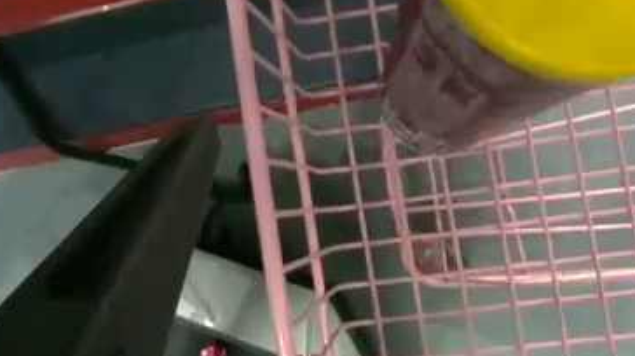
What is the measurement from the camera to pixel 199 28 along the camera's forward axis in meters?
0.845

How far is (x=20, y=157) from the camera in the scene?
93.7cm

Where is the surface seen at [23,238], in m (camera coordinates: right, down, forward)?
(-0.472, 0.096, 1.003)

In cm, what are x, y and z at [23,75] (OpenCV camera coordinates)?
(-43.2, -15.2, 90.7)

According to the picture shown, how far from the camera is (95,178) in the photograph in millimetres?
955

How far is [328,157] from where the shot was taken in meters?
0.933

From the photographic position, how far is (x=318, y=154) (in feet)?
3.074

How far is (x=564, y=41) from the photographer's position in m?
0.108

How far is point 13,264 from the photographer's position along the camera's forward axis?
3.345 ft

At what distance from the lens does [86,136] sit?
895 millimetres

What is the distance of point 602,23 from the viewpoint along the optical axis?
107mm

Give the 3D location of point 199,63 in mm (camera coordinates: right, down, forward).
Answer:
(-168, -163, 846)
